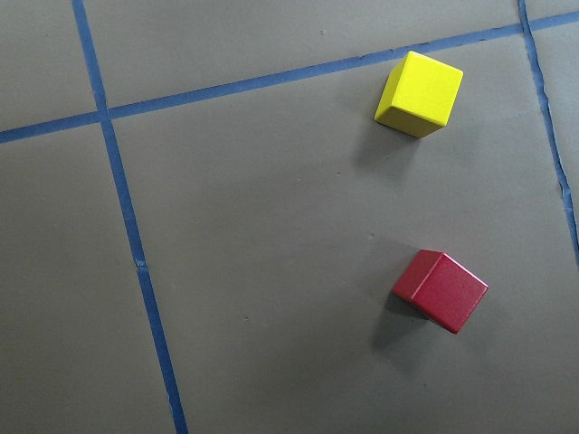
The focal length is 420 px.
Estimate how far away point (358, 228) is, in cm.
38.4
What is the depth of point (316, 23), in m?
0.383
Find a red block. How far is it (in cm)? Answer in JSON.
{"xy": [435, 282], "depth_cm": 34.0}
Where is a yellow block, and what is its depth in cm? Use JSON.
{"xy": [417, 101], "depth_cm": 34.0}
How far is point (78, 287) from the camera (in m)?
0.362
